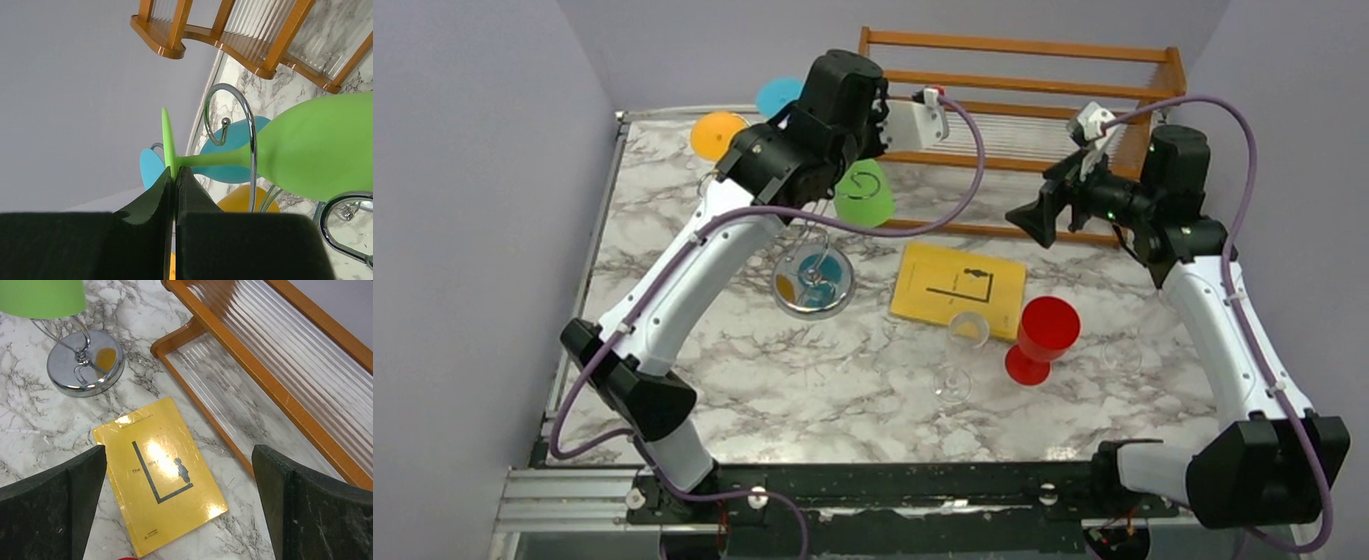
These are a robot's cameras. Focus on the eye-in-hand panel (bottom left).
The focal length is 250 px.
if the hand moves 20 centimeters straight ahead, does it still fall short of the yellow book at x=158, y=474 -> No.
Robot self-check: advance 30 centimeters in gripper direction; still short of the green lamp at x=40, y=290? -> No.
Tell me the along-axis distance from the gripper's tips to the orange-brown wooden slatted rack at x=283, y=349. Use centimeters. Number only. -> 34.1
How far to the left or right of where the gripper is pointing is the yellow book at x=158, y=474? Use centimeters. -> 4.2 to the left
Tell me the sideways distance I'd have to cover to line up with the orange-brown wooden slatted rack at x=283, y=349. Use centimeters. -> 20.0 to the right
The green lamp at x=40, y=290 right of the gripper? -> No.
